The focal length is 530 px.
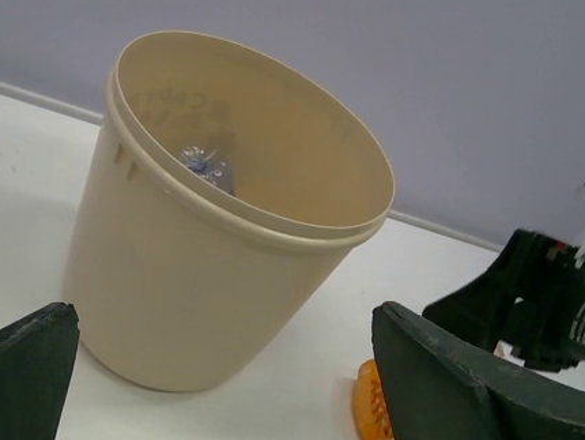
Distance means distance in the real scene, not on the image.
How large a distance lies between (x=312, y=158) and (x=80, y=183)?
28.8 centimetres

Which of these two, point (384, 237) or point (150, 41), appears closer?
point (150, 41)

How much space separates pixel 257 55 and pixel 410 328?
16.39 inches

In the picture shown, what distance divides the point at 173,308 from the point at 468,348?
304 millimetres

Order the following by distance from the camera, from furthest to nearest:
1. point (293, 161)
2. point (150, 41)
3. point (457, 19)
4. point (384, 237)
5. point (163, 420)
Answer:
point (384, 237) > point (457, 19) > point (293, 161) > point (163, 420) > point (150, 41)

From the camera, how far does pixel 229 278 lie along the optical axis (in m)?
0.360

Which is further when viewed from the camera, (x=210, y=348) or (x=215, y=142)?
(x=215, y=142)

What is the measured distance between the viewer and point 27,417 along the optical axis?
10.8 cm

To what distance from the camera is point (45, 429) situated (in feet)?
0.386

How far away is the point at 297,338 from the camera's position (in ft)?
1.982

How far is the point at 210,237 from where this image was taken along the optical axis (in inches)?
13.29

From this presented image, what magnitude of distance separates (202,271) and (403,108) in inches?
22.04

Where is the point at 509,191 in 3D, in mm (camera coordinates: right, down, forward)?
(381, -49, 977)

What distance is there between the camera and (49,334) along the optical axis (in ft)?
0.398

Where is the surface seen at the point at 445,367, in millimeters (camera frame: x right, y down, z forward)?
(28, 27, 100)

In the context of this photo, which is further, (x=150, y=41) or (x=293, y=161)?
(x=293, y=161)

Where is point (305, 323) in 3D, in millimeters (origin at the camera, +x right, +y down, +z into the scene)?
(15, 123, 628)

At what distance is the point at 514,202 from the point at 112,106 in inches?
32.88

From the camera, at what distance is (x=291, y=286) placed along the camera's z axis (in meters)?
0.386

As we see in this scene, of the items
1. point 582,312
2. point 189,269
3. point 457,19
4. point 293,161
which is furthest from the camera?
point 457,19

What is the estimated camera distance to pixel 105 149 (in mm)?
359

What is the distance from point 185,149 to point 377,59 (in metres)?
0.360

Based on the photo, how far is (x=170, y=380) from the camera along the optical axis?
17.70 inches
